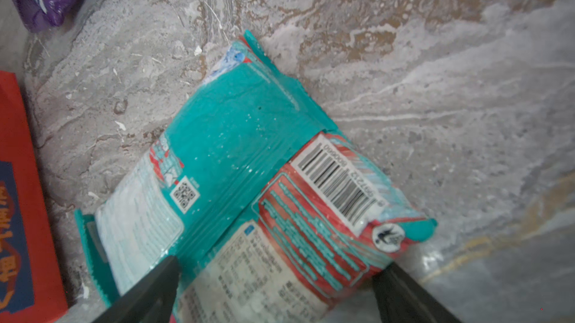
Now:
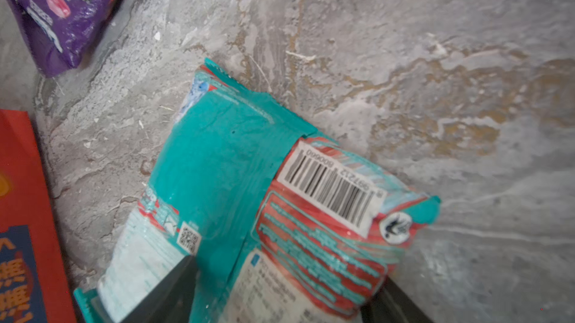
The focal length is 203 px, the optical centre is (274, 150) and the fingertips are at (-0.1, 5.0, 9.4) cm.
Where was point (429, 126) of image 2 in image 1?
[344, 38]
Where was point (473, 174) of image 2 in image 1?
[377, 72]
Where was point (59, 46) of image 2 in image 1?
[44, 6]
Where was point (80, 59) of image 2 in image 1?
[62, 20]
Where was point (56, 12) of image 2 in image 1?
out of view
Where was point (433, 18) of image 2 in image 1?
out of view
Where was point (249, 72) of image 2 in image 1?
[204, 15]
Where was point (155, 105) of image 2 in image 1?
[127, 54]
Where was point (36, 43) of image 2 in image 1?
[24, 8]
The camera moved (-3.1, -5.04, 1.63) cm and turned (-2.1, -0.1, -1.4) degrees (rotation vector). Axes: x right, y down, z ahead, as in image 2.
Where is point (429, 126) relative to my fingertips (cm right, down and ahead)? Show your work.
Same point in image 1: (344, 38)
Lens distortion: small
With the camera's turn undone = (344, 38) rotated by (2.1, 0.1, 1.4) degrees = (349, 30)
Parallax in y = 30 − 126 = -96 px
Pixels from centre = 30 − 150 = -120 px
Depth = (focal length × move down − pixels from centre × move ahead) / parallax = (203 × (-5.04) − (-120) × 1.63) / (-96) = (-1023.12 − (-195.6)) / (-96) = -827.52 / (-96) = 8.6 cm
Right of the camera = (x − centre x) × depth / focal length = (429 − 274) × 8.6 / 203 = 6.6 cm
Down from the camera = (y − centre y) × depth / focal length = (126 − 150) × 8.6 / 203 = -1.0 cm
Offset = (right, down, depth) − fingertips = (6.6, -1.0, 8.6) − (-0.1, 5.0, 9.4) = (6.7, -6.0, -0.8) cm
Between the fingers? no
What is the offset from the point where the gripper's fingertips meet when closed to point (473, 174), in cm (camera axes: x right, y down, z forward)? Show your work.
Same point in image 1: (377, 72)
Lens distortion: small
With the camera's turn undone = (377, 72) rotated by (2.1, 0.1, 1.4) degrees = (381, 66)
Parallax in y = 66 − 174 = -108 px
Pixels from centre = 66 − 150 = -84 px
Depth = (focal length × move down − pixels from centre × move ahead) / parallax = (203 × (-5.04) − (-84) × 1.63) / (-108) = (-1023.12 − (-136.92)) / (-108) = -886.2 / (-108) = 8.2 cm
Right of the camera = (x − centre x) × depth / focal length = (473 − 274) × 8.2 / 203 = 8.0 cm
Down from the camera = (y − centre y) × depth / focal length = (174 − 150) × 8.2 / 203 = 1.0 cm
Offset = (right, down, depth) − fingertips = (8.0, 1.0, 8.2) − (-0.1, 5.0, 9.4) = (8.1, -4.0, -1.2) cm
Between the fingers? no
